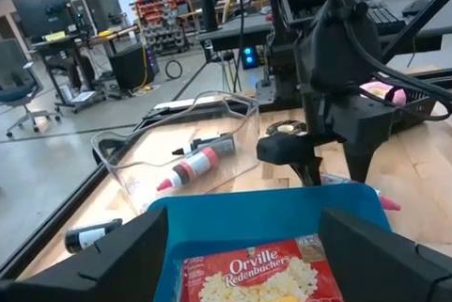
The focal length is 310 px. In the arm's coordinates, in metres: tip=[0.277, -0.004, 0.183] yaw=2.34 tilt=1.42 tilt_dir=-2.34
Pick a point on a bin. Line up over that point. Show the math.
Bin: at (197, 208)
Going straight down, the gripper lands: below the picture
Error right in the picture ≈ -0.068 m
Error up in the picture ≈ 0.213 m
Picture right, in the arm's axes = (cos(yaw), sin(yaw)) = (cos(2.34), sin(2.34)) = (-0.696, 0.718)
Picture up, in the arm's axes = (-sin(yaw), cos(yaw)) = (-0.718, -0.696)
Move = error right × picture right + error up × picture up = -0.068 × (-0.696, 0.718) + 0.213 × (-0.718, -0.696) = (-0.106, -0.197) m
New position = tip + move = (0.277, -0.004) + (-0.106, -0.197) = (0.171, -0.201) m
Distance to move = √((-0.106)² + (-0.197)²) = 0.224 m
Already lined up (within 0.02 m)? 0.224 ≥ 0.02, so no
